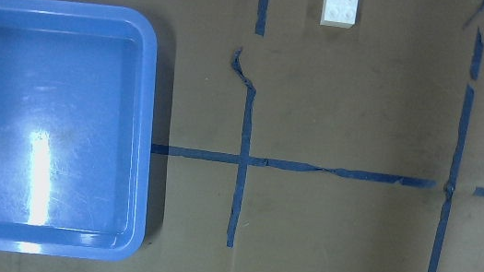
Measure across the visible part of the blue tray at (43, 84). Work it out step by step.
True span: about 26.0 cm
Edges: (28, 252), (46, 0)
Span in pixels = sqrt((46 - 28)^2 + (252 - 0)^2) = 253 px
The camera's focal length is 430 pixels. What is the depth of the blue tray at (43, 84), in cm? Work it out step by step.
Distance from the camera = focal length * true span / span in pixels = 430 * 26.0 / 253 = 44.2 cm
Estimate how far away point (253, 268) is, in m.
0.501
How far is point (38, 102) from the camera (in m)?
0.468
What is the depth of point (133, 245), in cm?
46.3
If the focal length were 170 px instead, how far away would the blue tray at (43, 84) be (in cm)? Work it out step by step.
Distance from the camera = focal length * true span / span in pixels = 170 * 26.0 / 253 = 17.5 cm
